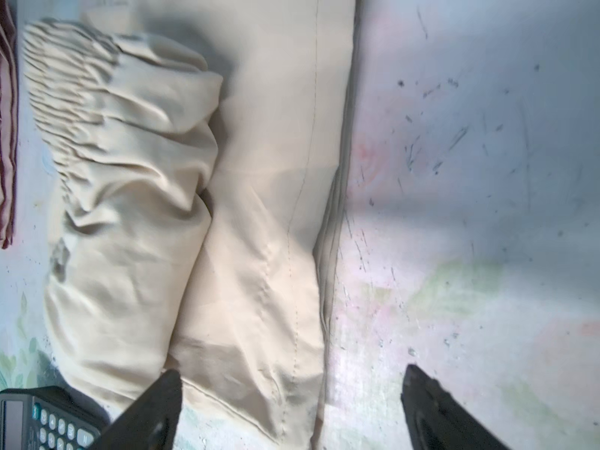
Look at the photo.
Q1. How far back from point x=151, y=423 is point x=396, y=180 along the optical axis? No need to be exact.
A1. 9 cm

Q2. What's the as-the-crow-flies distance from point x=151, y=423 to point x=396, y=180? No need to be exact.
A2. 15 cm

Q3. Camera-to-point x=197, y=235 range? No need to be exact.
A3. 16 cm

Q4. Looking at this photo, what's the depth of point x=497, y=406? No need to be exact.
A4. 14 cm

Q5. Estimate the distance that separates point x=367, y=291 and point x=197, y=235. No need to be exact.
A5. 11 cm

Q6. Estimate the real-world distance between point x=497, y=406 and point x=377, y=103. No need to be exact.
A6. 17 cm

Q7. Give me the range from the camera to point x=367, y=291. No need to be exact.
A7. 16 cm

